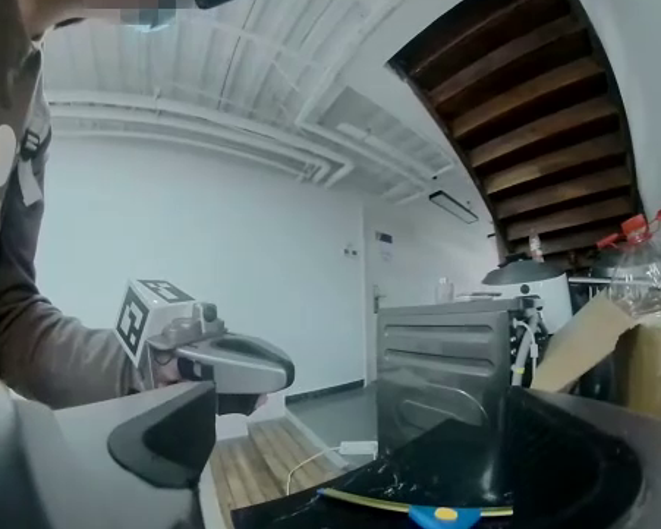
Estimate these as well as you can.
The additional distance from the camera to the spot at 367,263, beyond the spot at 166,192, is 1.03 m.
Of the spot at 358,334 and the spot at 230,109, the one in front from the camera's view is the spot at 230,109.
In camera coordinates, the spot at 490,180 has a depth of 1.56 m.
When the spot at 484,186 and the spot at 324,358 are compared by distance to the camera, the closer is the spot at 484,186.
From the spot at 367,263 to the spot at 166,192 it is 2.16 m.
